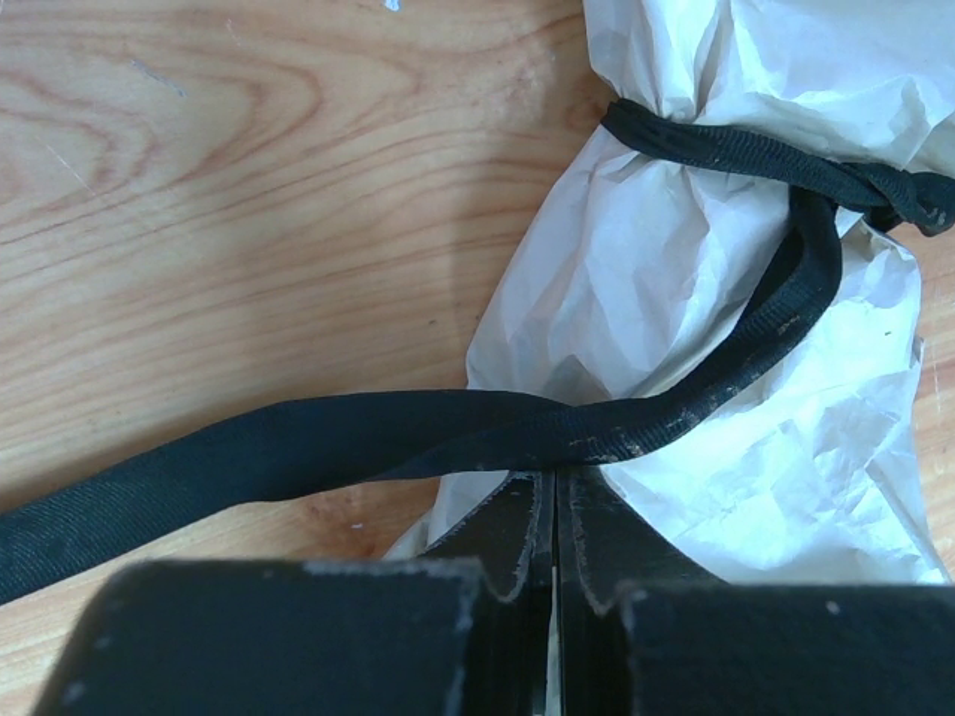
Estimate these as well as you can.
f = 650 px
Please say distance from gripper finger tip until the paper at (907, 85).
9.7 centimetres
